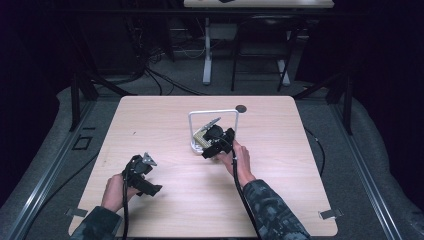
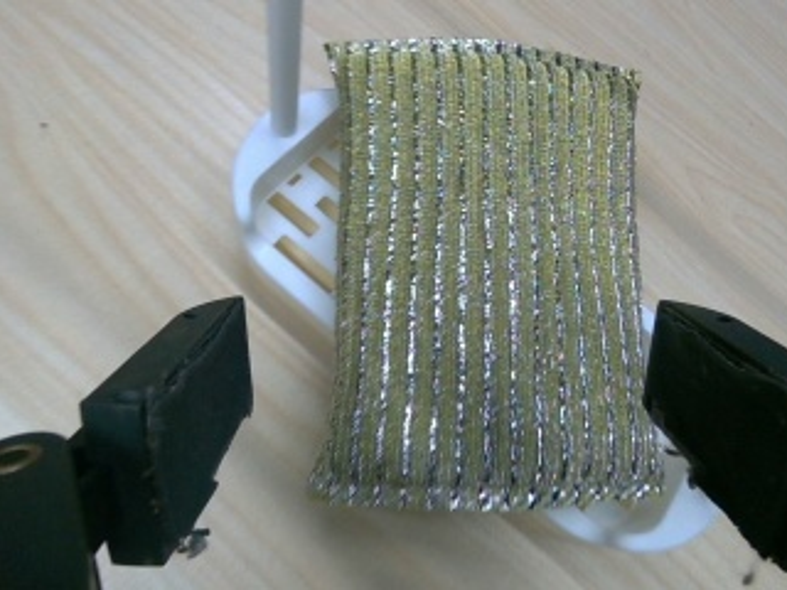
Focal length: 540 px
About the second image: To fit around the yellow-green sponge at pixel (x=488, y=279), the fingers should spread 8.6 centimeters.
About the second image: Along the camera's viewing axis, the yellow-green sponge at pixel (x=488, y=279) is 14.2 centimeters out.
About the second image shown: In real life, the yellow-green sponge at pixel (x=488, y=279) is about 12.8 centimeters long.
